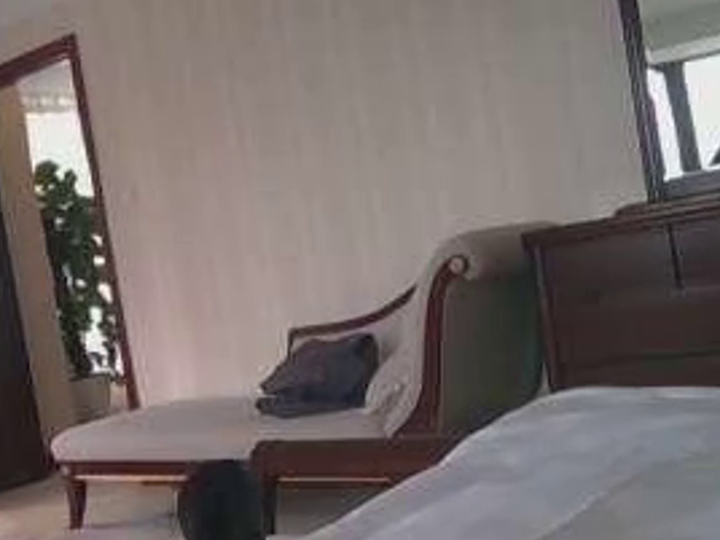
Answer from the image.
[request] Please tell me the depth of the point at (63, 329) as seen from the camera. (in feet) A rough figure will do. Leave out the unit.
[reply] 18
[request] Please tell me the depth of the point at (506, 369) as seen from the camera. (in feet) A rough figure will do. Leave out the unit.
[reply] 11
[request] Please tell me the depth of the point at (514, 79) as seen from the camera. (in feet) A rough figure will do. Leave out the unit.
[reply] 12
[request] Please tell me the depth of the point at (595, 323) as seen from the camera. (in feet) A rough figure will do. Leave out the unit.
[reply] 10
